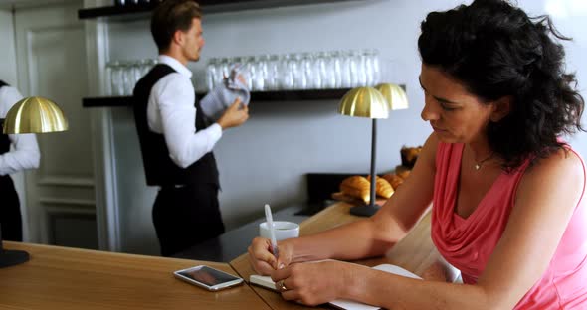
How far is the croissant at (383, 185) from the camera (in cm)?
228.1
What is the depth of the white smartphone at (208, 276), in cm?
123.5
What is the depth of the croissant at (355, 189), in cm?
227.1
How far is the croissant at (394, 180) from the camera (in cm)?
240.6
